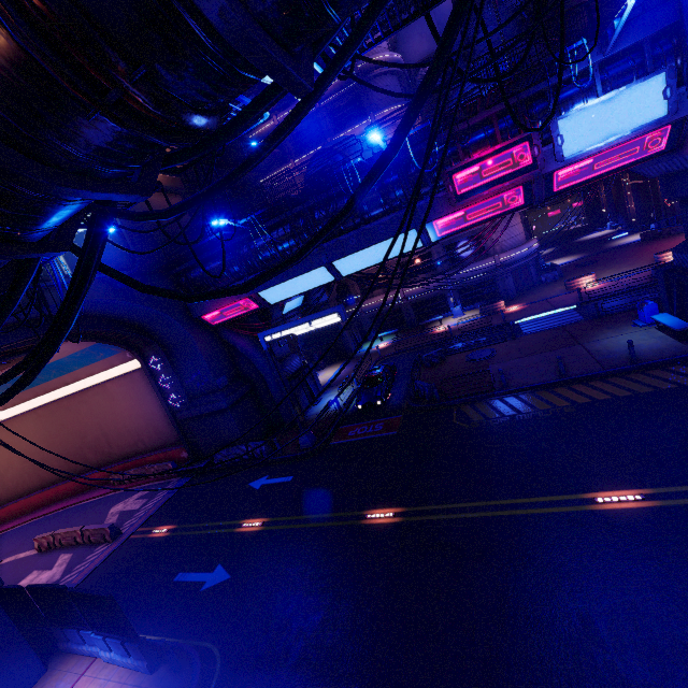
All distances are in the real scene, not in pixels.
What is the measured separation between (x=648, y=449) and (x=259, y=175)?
42782 millimetres

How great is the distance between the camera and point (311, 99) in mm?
3100

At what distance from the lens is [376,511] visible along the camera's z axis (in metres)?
13.3

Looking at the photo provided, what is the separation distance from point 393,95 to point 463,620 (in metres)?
11.0

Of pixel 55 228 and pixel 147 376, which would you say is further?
pixel 147 376

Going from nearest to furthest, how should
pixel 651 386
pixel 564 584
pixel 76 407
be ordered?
1. pixel 564 584
2. pixel 651 386
3. pixel 76 407

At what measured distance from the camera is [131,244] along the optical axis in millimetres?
19469

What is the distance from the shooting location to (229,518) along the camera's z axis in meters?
16.6

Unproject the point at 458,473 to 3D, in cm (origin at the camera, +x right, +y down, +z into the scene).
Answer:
(452, 512, 1359)

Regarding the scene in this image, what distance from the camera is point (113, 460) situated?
90.8 ft

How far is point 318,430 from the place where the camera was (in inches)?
863

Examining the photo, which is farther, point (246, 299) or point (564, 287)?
point (564, 287)

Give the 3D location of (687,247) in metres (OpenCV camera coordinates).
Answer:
(16.47, -4.61, 16.50)

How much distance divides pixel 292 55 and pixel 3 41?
1.77 meters

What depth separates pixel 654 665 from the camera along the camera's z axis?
6531mm

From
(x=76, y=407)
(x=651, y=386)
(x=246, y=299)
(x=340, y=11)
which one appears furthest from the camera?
(x=76, y=407)

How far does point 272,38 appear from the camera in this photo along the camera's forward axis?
7.38 ft

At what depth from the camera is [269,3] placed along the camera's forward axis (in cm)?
202

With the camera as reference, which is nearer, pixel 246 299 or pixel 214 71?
pixel 214 71

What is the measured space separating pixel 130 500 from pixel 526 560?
24145 millimetres

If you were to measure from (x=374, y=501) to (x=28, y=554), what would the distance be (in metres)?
22.9

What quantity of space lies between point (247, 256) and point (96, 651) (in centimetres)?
1733

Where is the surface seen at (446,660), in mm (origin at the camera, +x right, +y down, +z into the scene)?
(2343, 7226, 7852)
